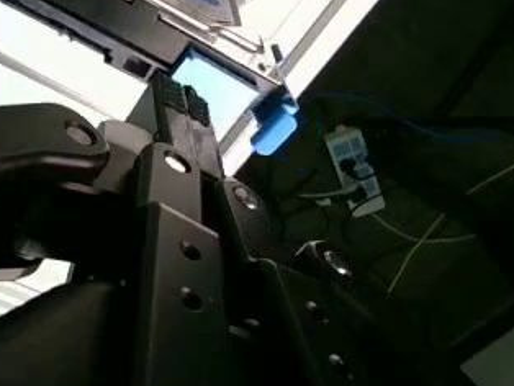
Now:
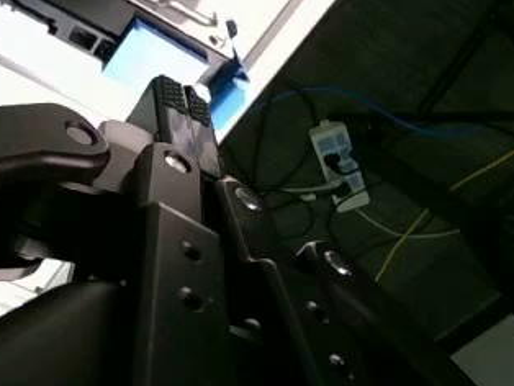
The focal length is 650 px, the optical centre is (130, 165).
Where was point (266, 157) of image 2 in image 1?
[281, 163]
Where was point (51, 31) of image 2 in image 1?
[107, 60]
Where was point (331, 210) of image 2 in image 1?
[347, 215]
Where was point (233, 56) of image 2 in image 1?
[281, 82]
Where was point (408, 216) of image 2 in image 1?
[424, 221]
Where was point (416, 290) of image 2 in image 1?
[432, 294]
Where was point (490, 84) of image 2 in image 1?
[506, 88]
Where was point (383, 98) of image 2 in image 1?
[399, 103]
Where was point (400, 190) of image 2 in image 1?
[416, 195]
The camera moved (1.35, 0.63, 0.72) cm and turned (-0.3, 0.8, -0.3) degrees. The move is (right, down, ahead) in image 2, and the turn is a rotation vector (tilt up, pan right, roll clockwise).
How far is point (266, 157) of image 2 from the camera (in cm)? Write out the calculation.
Match in image 1: (281, 163)
Lens distortion: small
Without the rotation = (281, 163) rotated by (0.3, -0.8, 0.3) degrees = (271, 160)
Shift in x = 271 - 266 = 5 px, too small to triangulate
Depth ≈ 139.6 cm
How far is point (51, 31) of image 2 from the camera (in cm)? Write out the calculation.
Match in image 1: (107, 60)
Lens distortion: small
Without the rotation = (107, 60) rotated by (0.3, -0.8, 0.3) degrees = (98, 56)
Shift in x = 98 - 51 = 47 px
Pixels from centre = 98 - 130 = -32 px
Depth = (focal length × move right - pixels from centre × move ahead) / shift = (650 × 1.35 - (-32) × 0.72) / 47 = (877.5 - (-23.04)) / 47 = 900.54 / 47 = 19.2 cm
